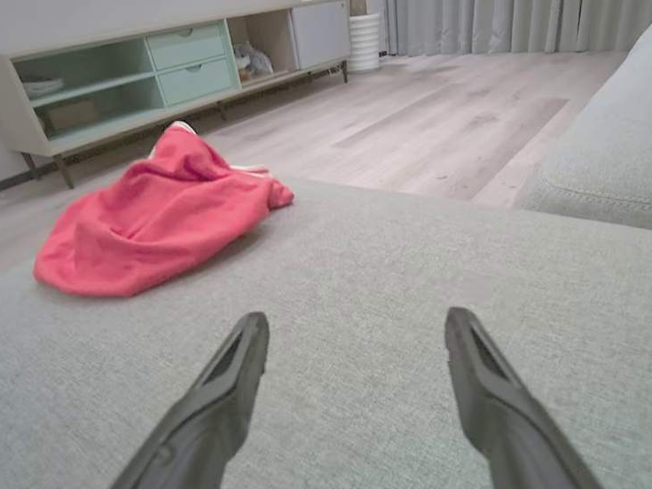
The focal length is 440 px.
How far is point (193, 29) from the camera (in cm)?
200.2
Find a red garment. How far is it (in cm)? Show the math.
Location: (146, 226)
Edge pixels: (53, 285), (228, 165)
Size in pixels = √((228 − 53)² + (285 − 165)²) = 212 px
Actual size ≈ 16.2 cm
Depth = focal length × actual size ÷ size in pixels = 440 × 16.2 ÷ 212 = 33.6 cm
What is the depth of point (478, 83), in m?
2.503
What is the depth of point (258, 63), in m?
2.540
